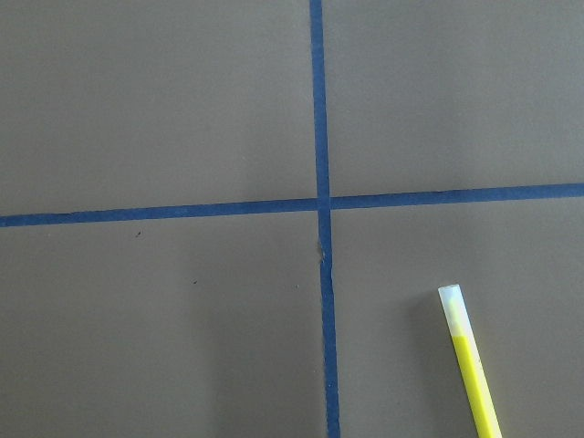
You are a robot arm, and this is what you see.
Pixel 29,247 sits deeper in the scene than pixel 396,383, by 2.0 inches.
The depth of pixel 518,316 is 12.5 inches.
Relative to the camera, pixel 134,284 sits at a depth of 14.2 inches.
The camera sees pixel 297,147 at a depth of 13.7 inches.
The depth at pixel 329,96 is 13.7 inches.
